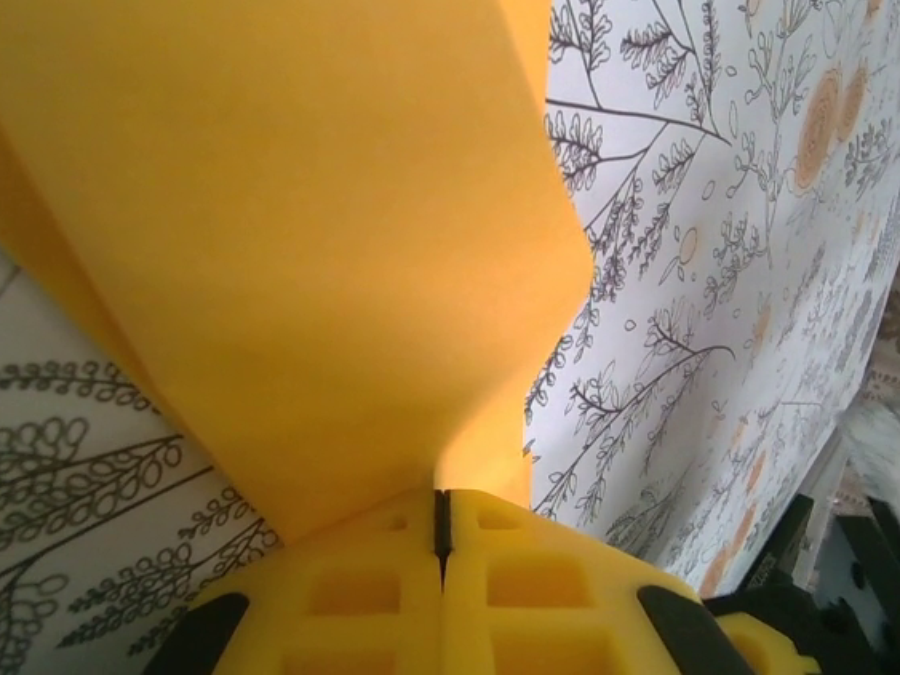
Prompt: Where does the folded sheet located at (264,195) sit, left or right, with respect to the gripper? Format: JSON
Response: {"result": "left"}

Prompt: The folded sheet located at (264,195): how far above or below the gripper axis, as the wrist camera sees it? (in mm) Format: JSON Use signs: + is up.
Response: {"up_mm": 55}

